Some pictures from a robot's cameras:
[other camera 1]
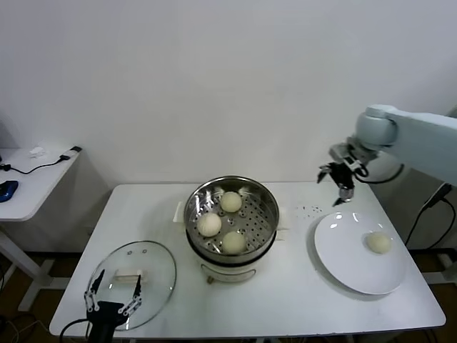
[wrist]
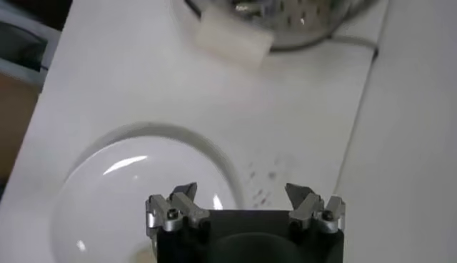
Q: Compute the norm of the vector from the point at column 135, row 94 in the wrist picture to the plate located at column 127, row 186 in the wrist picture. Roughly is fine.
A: The estimated distance from the plate located at column 127, row 186 in the wrist picture to the point at column 135, row 94 in the wrist picture is 17 cm.
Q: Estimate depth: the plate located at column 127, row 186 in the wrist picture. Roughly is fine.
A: The camera sees the plate located at column 127, row 186 in the wrist picture at a depth of 43 cm.
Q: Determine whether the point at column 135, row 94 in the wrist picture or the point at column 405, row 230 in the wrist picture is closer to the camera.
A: In the depth comparison of the point at column 135, row 94 in the wrist picture and the point at column 405, row 230 in the wrist picture, the closer one is the point at column 135, row 94 in the wrist picture.
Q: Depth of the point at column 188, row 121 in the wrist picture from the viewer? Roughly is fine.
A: As far as I can tell, the point at column 188, row 121 in the wrist picture is 45 cm from the camera.
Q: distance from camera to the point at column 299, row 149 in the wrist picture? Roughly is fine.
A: The picture puts the point at column 299, row 149 in the wrist picture at a depth of 50 cm.
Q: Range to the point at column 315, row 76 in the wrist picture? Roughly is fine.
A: The range from the camera to the point at column 315, row 76 in the wrist picture is 50 cm.
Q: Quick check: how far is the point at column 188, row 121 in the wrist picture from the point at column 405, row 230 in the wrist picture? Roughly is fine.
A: distance from the point at column 188, row 121 in the wrist picture to the point at column 405, row 230 in the wrist picture is roughly 56 cm
